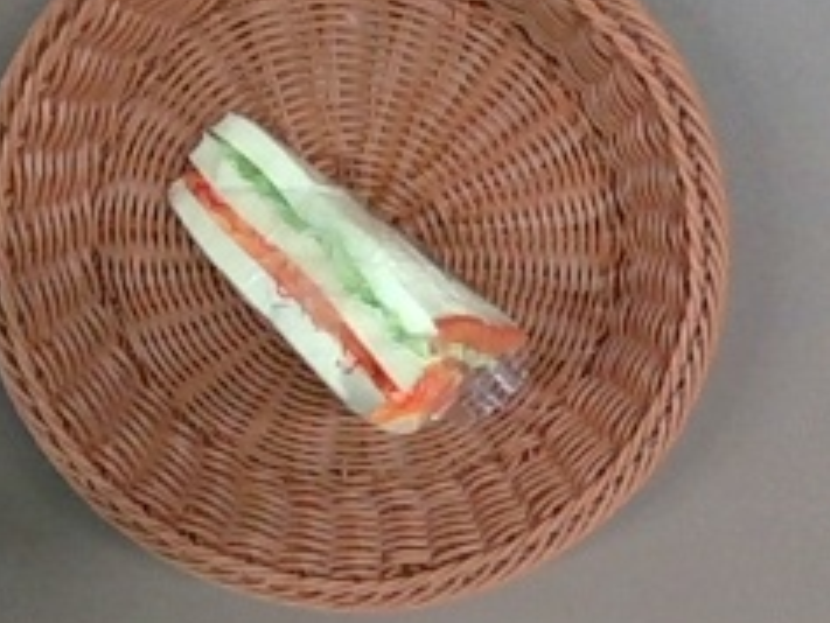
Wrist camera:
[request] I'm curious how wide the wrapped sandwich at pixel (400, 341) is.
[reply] 55 mm.
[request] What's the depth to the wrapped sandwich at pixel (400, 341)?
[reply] 467 mm.
